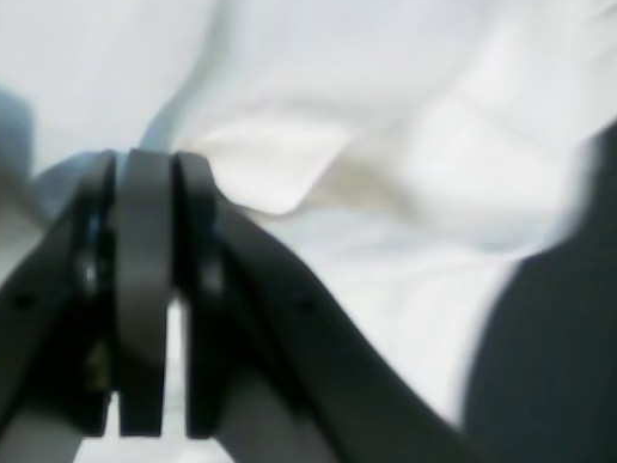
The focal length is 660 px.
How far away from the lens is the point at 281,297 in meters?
0.085

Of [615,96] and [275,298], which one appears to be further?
[615,96]

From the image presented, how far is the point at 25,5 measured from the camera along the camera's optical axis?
0.387 ft

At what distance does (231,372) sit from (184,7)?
7.4cm

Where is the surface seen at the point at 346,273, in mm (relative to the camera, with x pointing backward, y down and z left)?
(-166, 10, -8)

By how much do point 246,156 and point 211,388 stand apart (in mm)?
60

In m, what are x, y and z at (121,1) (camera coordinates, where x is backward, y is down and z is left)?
(-0.123, -0.044, 0.036)

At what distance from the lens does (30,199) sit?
0.124 meters

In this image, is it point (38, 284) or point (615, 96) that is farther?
point (615, 96)

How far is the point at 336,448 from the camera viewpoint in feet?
0.210

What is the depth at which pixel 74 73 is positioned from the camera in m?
0.123

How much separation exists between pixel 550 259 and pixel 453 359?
0.144ft

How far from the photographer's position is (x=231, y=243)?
0.094 m

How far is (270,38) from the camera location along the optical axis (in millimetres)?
134

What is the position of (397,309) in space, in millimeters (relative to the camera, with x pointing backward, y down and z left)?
(-179, 20, -22)

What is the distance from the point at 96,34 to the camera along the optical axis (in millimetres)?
123

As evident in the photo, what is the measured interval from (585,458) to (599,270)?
8.1cm

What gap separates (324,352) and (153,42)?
78mm

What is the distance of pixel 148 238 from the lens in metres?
0.090
